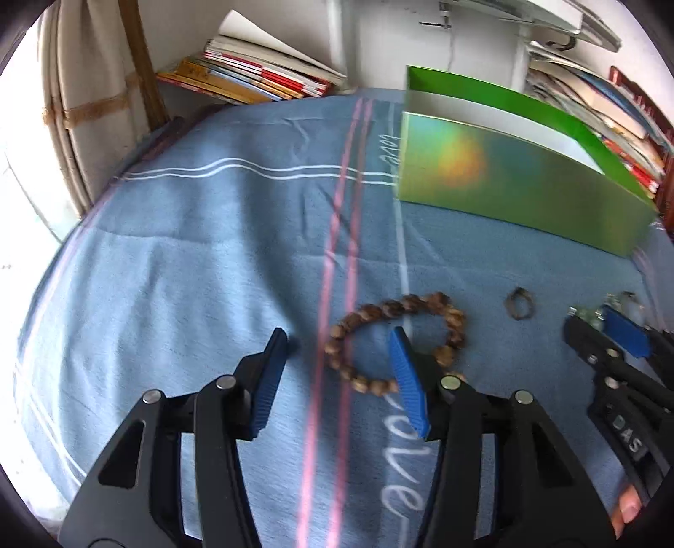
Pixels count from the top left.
Q: Depth ordering question: the blue striped cloth @ <190, 261> in front of the point at <372, 71> relative to the camera?
A: Yes.
Q: Find the distance between the point at <178, 282> and the camera. Use cm. Roughly is fine.
A: About 16 cm.
Q: whether the point at <279, 474> is farther from the viewer than the point at <405, 64>
A: No.
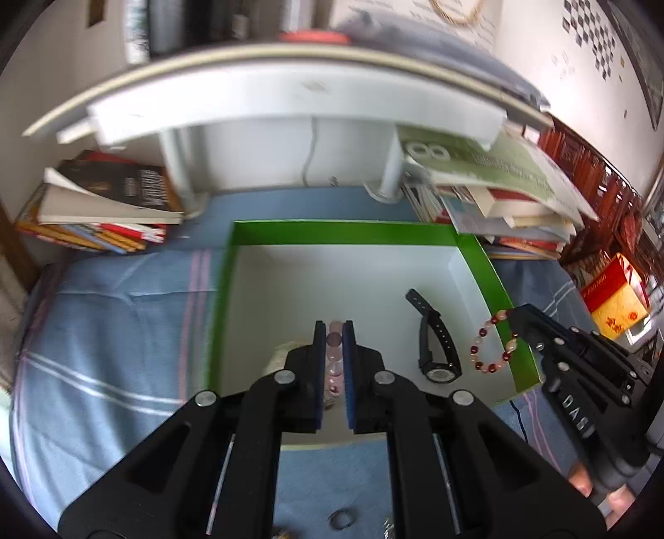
Q: Depth ordering question: the white shelf @ <291, 95> in front of the blue striped cloth @ <116, 332> relative to the camera?
A: Yes.
Q: Find the distance between the green box @ <349, 233> and the camera. Use cm. Roughly is fine.
A: About 27 cm.
Q: whether the point at <309, 128> is farther from the viewer than the black watch @ <436, 348>
A: Yes.
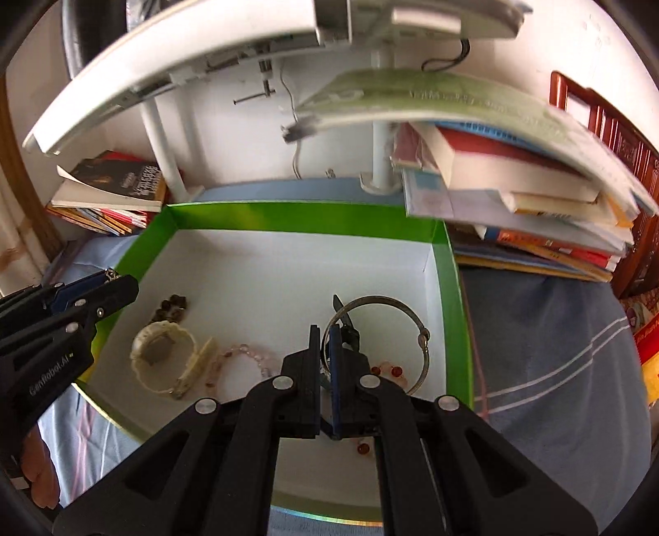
Q: Depth ordering question: the point at <157, 340> in front of the white floor @ <288, 282> relative to the camera?
A: Yes.
Q: Find the distance between the point at <502, 171> and the camera. Use cm. Roughly is fine.
A: About 13 cm.
Q: whether the point at <346, 124> is farther from the viewer than the point at <415, 274>
A: No.
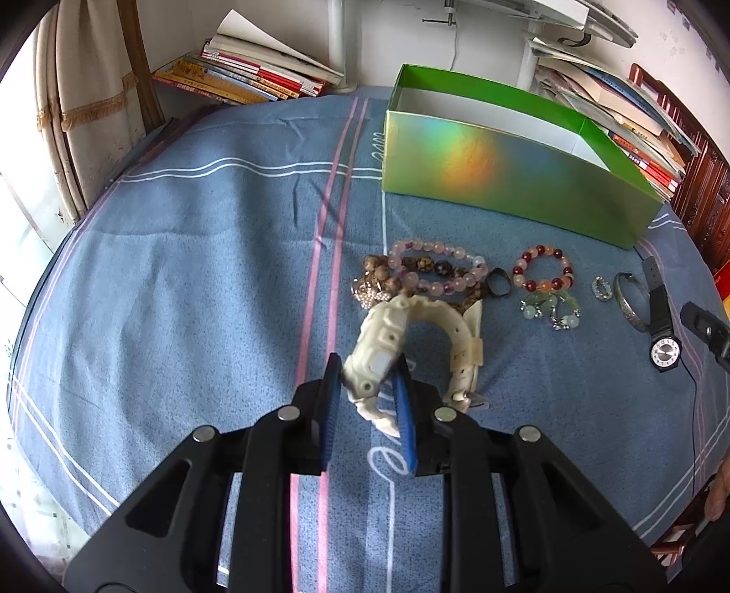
Q: Depth ordering question: the green box @ <502, 174> in front of the point at <308, 463> relative to the camera?
A: No.
Q: Find the distance between the point at <342, 276> and the camera. Use cm. Roughly is fine.
A: About 17 cm.
Q: whether the point at <352, 390> is farther from the viewer than the point at <493, 385>
A: No.
